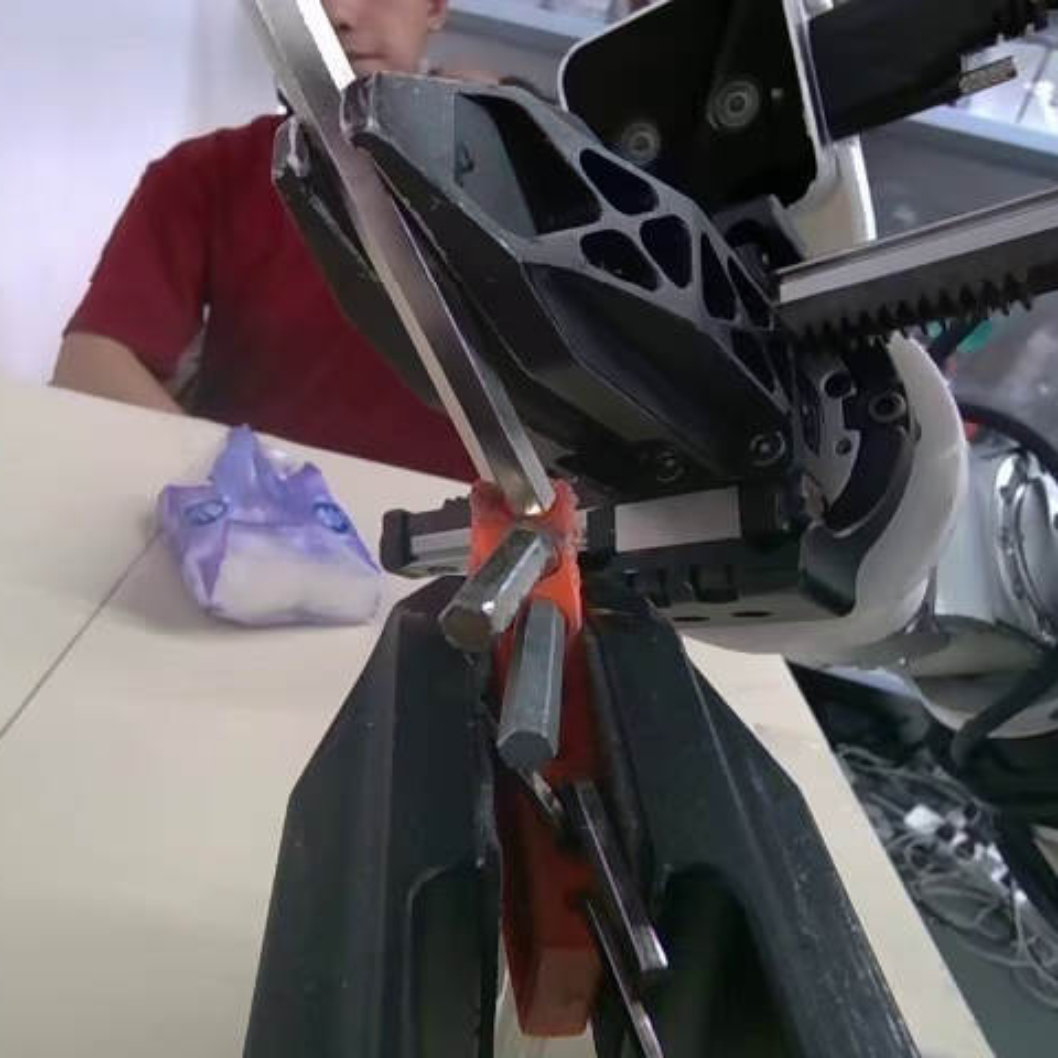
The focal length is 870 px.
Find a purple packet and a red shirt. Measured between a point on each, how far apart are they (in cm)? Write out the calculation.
Purple packet: pixel (267, 552), depth ≈ 42.5 cm
Red shirt: pixel (203, 236), depth ≈ 84.0 cm
Offset in the image plane ≈ 32.8 cm
Depth offset = 84.0 − 42.5 = 41.5 cm
Straight-line distance = √(offset in the image plane² + depth offset²) = √(32.8² + 41.5²) = 52.9 cm
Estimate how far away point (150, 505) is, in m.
0.525
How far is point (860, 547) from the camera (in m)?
0.126
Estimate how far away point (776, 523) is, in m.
0.112
